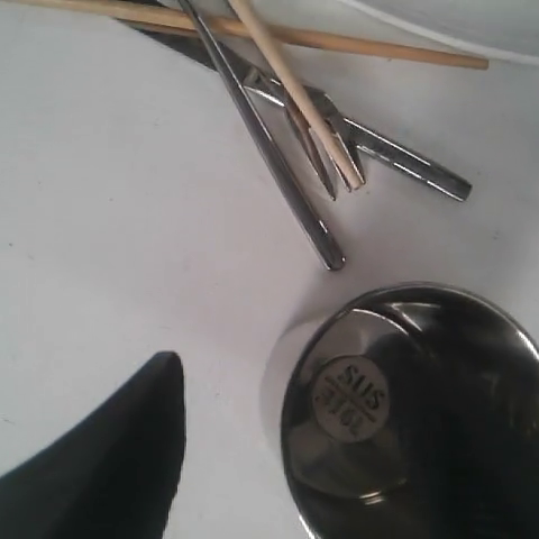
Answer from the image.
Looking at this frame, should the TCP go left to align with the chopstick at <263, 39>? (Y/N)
Y
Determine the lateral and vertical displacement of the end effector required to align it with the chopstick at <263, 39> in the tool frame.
Go 12 millimeters to the left and 71 millimeters up.
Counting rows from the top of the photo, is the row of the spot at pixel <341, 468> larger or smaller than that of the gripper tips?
The row number is larger for the spot at pixel <341, 468>.
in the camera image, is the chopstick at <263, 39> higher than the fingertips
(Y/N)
Y.
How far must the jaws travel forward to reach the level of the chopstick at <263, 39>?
The chopstick at <263, 39>: 150 millimeters.
